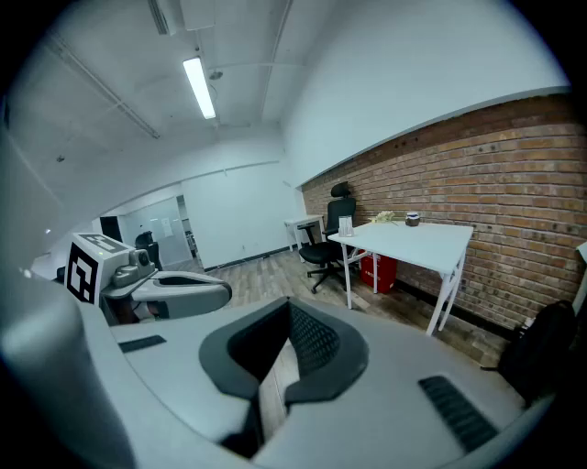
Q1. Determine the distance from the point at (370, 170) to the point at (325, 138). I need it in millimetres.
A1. approx. 767 millimetres

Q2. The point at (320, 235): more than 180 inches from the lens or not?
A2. no

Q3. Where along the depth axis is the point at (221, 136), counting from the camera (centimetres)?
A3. approx. 259.6 centimetres

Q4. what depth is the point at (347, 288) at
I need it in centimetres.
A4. approx. 114.9 centimetres

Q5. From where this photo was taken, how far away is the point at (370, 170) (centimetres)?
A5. approx. 126.5 centimetres

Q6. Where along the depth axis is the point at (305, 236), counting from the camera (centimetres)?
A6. approx. 327.9 centimetres

